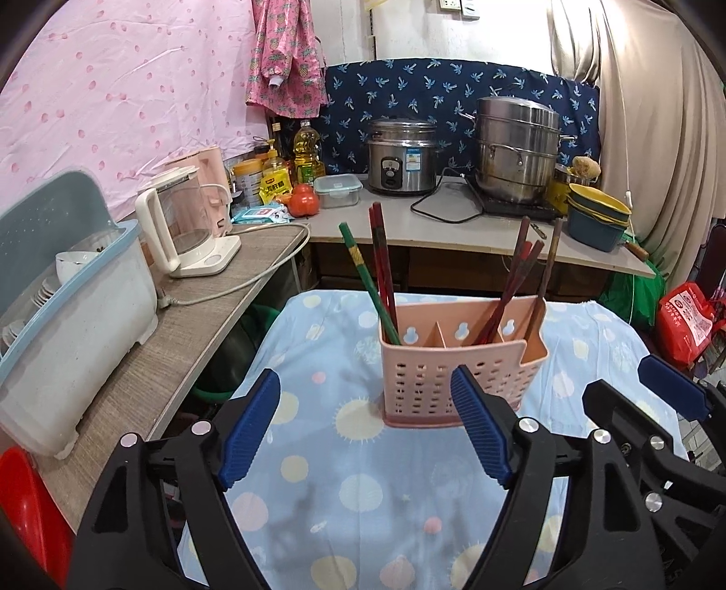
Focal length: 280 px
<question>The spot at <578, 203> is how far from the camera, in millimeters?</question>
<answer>Estimated at 582 mm.</answer>
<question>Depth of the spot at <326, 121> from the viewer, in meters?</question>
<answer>1.032 m or so.</answer>
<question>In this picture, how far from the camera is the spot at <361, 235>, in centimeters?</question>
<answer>It's about 67.6 cm away.</answer>
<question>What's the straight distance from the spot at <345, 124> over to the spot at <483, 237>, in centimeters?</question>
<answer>78.8 cm or so.</answer>
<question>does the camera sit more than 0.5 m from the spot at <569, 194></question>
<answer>Yes</answer>
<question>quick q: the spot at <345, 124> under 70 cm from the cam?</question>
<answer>No</answer>
